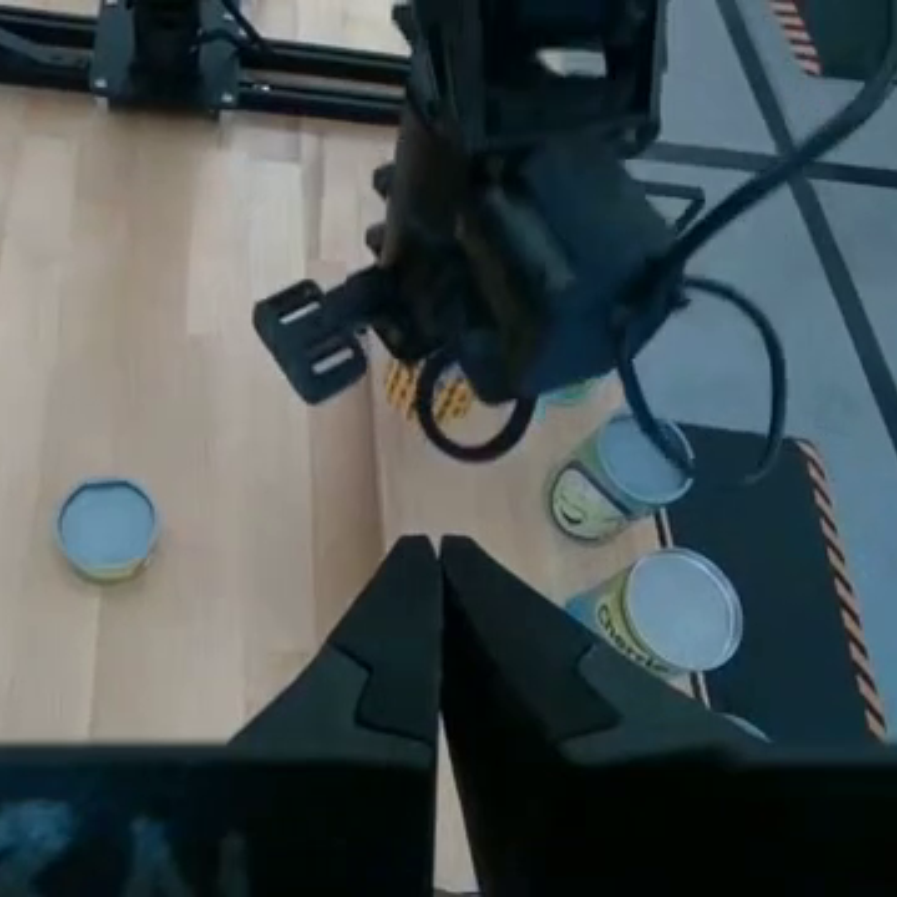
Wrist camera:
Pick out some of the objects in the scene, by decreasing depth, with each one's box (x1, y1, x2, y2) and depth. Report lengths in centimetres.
- black floor mat: [668, 424, 887, 745], 151.4 cm
- yellow tin can: [55, 478, 159, 583], 51.8 cm
- yellow tin can: [548, 414, 693, 543], 49.1 cm
- yellow tin can: [566, 548, 743, 678], 43.8 cm

